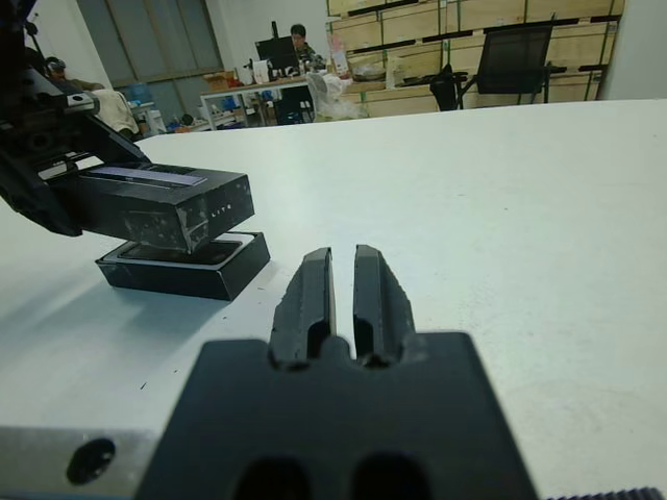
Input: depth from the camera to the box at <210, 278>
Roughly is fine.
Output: 7 in.
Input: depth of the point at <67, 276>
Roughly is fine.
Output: 10 in.
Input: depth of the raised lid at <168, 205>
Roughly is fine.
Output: 6 in.
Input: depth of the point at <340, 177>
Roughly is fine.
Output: 14 in.
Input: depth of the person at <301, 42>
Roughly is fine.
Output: 137 in.
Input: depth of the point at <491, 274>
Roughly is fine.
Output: 7 in.
